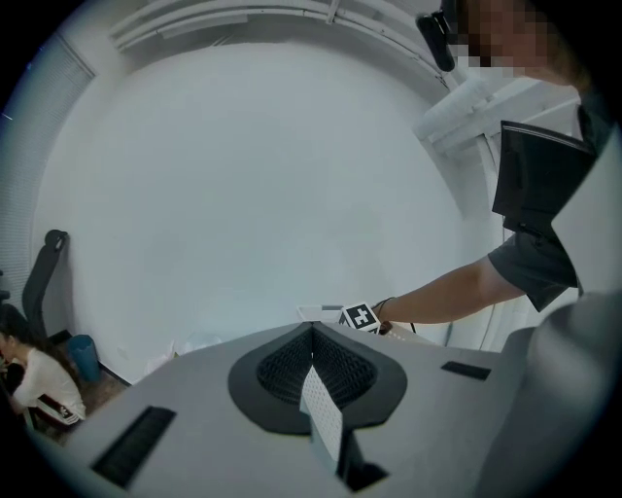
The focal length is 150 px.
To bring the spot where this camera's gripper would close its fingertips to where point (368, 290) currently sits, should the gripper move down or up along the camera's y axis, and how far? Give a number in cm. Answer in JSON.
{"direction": "down", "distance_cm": 12.2}

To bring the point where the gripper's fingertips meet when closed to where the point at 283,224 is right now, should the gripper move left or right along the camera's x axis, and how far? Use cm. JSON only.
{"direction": "left", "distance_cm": 10.9}

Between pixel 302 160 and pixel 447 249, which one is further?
pixel 447 249

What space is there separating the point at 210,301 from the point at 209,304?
0.017 m

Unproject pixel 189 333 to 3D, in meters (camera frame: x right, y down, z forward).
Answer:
(-0.500, 0.344, 0.444)

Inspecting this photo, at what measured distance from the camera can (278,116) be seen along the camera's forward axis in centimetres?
48.4

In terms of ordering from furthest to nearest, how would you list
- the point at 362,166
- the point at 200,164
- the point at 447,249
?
the point at 447,249
the point at 362,166
the point at 200,164

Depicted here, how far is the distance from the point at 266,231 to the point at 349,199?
0.338 meters

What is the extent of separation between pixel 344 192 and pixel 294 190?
0.193m

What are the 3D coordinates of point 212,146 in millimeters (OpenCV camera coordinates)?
(-390, -403, 441)

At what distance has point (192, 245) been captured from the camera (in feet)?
1.464

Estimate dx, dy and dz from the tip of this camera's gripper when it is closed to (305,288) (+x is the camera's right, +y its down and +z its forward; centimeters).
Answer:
(-3.1, 9.3, 42.1)

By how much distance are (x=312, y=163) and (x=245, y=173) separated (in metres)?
0.254

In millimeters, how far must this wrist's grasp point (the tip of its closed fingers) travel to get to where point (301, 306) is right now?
438

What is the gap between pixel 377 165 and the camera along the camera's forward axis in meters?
0.574

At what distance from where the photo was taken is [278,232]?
0.506 meters

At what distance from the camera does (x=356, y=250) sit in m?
0.564

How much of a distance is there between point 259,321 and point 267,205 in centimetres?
42.8

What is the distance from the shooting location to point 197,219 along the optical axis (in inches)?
17.59

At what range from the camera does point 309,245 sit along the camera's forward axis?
1.735 feet

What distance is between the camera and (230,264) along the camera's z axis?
47.7 centimetres

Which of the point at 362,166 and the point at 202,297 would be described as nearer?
the point at 202,297

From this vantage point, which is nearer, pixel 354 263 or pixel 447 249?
pixel 354 263

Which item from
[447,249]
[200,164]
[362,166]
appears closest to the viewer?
[200,164]

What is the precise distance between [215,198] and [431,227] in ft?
3.297

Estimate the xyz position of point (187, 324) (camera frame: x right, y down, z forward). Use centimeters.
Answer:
(-49.9, 30.3, 44.3)

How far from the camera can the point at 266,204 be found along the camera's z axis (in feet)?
1.622
